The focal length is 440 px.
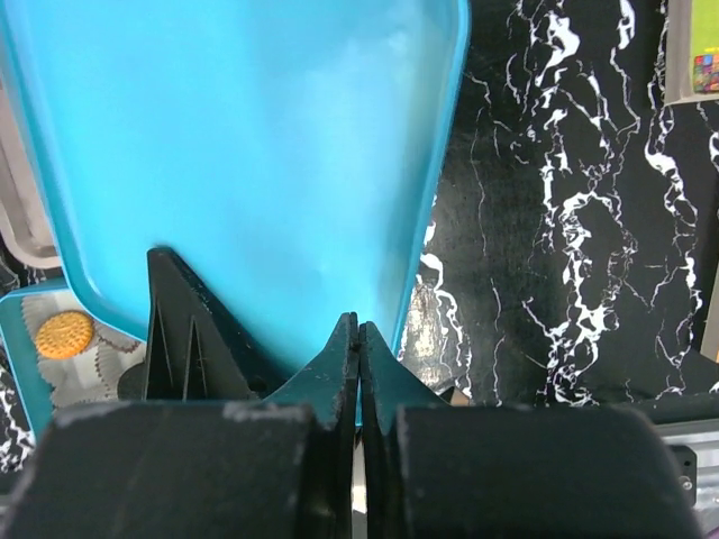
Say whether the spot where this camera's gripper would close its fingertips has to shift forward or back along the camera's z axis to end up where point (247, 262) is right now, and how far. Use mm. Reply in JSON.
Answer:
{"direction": "forward", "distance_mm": 26}

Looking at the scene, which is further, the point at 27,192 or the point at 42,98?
the point at 27,192

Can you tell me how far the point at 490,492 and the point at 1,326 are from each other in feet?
1.613

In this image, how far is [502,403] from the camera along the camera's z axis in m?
0.446

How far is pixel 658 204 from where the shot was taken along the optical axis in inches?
15.62

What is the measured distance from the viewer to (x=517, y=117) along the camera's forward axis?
38.5cm

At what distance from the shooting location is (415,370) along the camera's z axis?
1.448 ft

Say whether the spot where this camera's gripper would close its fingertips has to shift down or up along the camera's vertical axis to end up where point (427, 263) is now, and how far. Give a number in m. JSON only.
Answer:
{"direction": "up", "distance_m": 0.030}

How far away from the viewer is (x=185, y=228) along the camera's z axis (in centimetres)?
18.1

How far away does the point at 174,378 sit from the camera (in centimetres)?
22.0

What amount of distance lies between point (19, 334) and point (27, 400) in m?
0.063

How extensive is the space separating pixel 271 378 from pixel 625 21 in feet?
1.325

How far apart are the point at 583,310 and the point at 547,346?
48 millimetres

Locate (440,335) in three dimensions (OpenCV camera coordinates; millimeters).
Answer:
(75, 60, 432)

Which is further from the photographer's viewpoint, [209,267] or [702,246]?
[702,246]

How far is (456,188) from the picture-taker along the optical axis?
401 millimetres

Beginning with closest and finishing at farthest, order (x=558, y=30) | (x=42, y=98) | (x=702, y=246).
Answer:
(x=42, y=98) < (x=558, y=30) < (x=702, y=246)

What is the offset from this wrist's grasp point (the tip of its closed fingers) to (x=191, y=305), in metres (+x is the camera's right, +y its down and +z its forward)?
(-0.078, -0.005, 0.053)

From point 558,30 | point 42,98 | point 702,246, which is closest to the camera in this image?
point 42,98

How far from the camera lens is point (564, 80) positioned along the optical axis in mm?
377

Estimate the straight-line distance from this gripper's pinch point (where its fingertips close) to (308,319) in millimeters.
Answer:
34

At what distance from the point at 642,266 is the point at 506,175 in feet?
0.514

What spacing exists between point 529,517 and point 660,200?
456 millimetres

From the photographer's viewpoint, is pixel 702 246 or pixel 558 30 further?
pixel 702 246

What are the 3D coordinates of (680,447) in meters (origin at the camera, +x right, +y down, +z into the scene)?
(0.322, 0.176, 0.443)

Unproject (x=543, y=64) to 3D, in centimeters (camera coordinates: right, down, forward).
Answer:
(15.4, -18.1, 37.5)

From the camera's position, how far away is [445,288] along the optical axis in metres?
0.422
